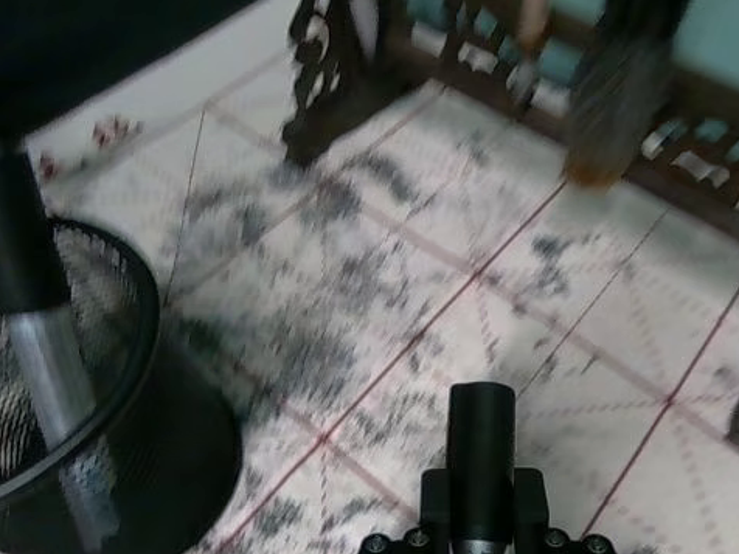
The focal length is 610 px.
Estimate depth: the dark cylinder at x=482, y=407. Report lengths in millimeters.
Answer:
167
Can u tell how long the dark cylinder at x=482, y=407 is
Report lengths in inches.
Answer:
1.6
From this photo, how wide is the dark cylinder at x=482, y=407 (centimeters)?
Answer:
1.7
